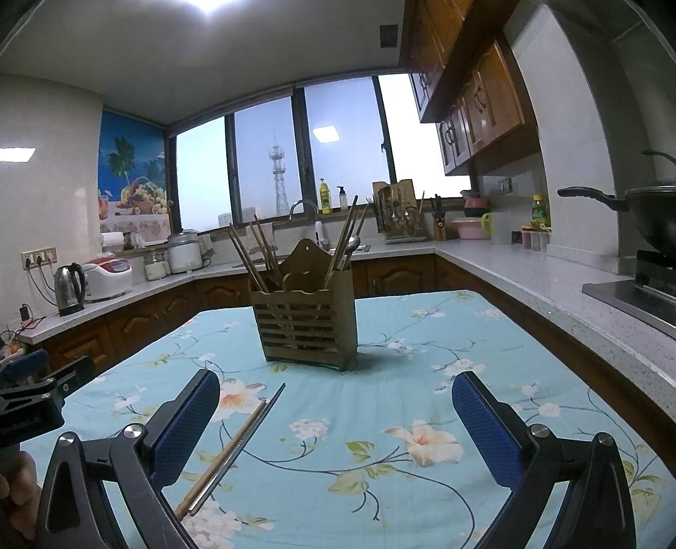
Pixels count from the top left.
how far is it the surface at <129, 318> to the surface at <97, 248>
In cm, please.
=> Best guess: 72.2 centimeters.
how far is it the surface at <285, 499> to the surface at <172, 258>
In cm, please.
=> Best guess: 204.6 centimeters.
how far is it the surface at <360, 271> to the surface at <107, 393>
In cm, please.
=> Best guess: 124.8 centimeters.
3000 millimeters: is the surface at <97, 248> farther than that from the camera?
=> No.
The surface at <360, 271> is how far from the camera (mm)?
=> 1435 millimeters, roughly.
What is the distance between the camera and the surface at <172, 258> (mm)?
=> Around 1805 millimeters.
